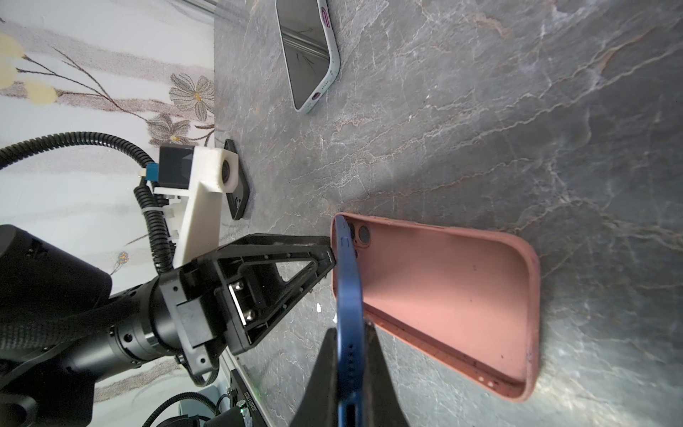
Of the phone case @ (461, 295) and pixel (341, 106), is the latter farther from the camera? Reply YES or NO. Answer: YES
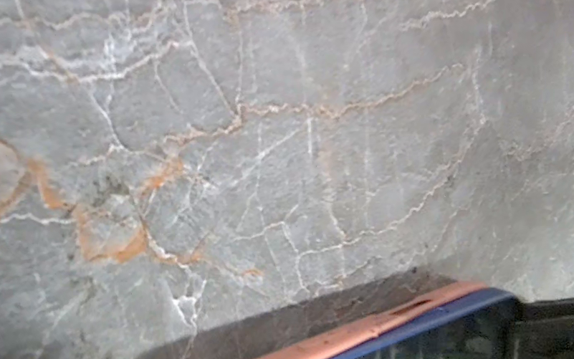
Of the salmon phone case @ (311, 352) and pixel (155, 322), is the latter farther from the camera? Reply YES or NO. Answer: NO
